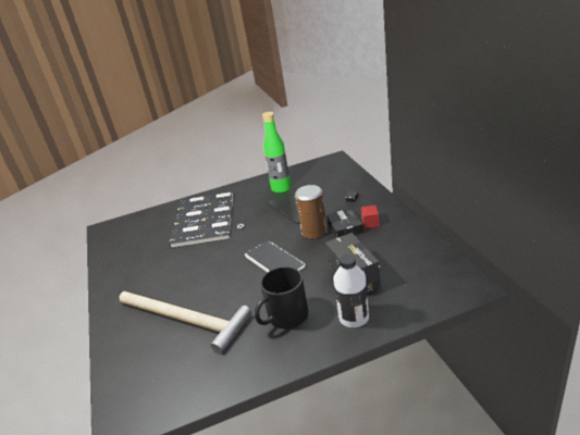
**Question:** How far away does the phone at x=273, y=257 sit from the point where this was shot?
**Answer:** About 122 cm.

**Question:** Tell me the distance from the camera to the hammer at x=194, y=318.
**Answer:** About 106 cm.

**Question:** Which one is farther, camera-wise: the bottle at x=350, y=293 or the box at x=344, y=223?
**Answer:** The box.

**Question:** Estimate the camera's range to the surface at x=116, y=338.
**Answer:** About 108 cm.

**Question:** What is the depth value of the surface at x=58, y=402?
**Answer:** About 199 cm.

